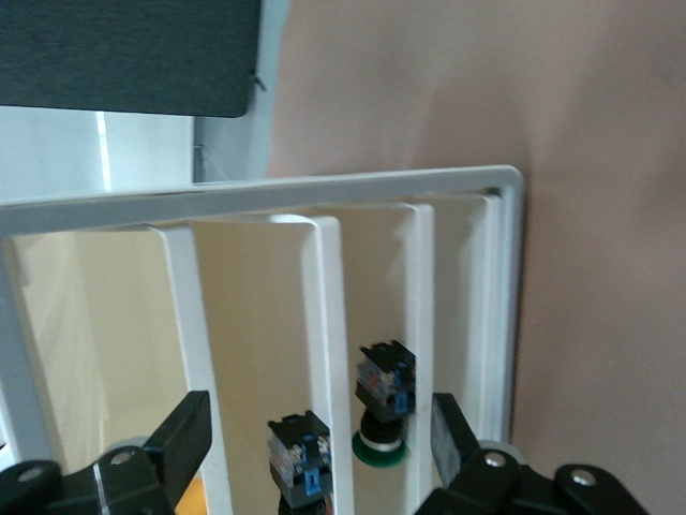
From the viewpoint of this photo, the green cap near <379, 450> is 276mm away.
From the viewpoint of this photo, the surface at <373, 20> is 404mm away.
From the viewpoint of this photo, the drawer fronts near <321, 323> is 215mm away.
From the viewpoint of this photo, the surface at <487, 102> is 303mm away.
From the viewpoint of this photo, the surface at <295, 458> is 231mm away.
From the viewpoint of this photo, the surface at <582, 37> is 241mm away.
